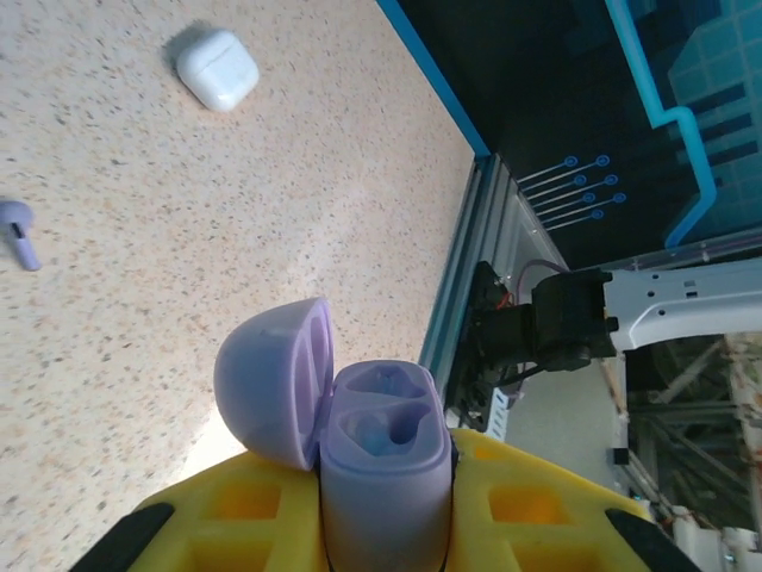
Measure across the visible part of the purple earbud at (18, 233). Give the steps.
True span ~ 3.0 cm
Edge pixels: (14, 202), (23, 267)
Span in pixels = sqrt((23 - 14)**2 + (267 - 202)**2) = 66 px
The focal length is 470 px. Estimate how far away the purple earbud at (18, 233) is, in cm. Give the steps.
Depth = focal length * true span / span in pixels = 470 * 3.0 / 66 = 21.4 cm
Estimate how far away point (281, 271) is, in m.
0.336
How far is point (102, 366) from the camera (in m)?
0.235
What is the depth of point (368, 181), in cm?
43.8
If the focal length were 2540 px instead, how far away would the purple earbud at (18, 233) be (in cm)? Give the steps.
Depth = focal length * true span / span in pixels = 2540 * 3.0 / 66 = 115.5 cm
